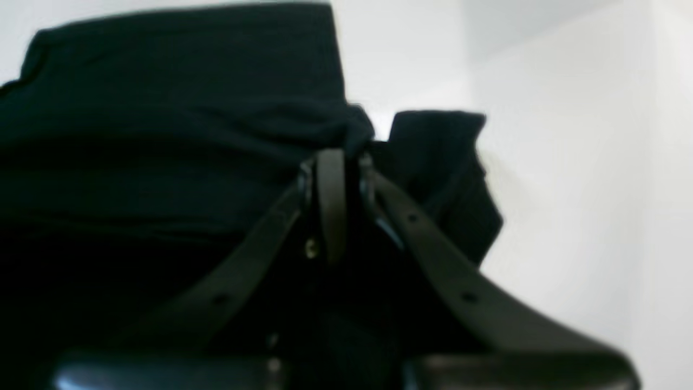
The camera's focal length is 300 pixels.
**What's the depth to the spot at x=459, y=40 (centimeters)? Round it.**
19 cm

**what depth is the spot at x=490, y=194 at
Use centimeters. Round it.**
16 cm

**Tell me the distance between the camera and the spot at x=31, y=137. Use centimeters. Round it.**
15 cm

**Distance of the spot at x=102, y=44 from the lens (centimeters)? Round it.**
17 cm

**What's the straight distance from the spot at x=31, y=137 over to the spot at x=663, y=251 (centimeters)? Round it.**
34 cm

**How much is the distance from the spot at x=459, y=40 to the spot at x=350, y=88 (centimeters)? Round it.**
8 cm

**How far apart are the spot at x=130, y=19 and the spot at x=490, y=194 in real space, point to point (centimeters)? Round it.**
23 cm

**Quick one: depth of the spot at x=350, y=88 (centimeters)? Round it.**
18 cm

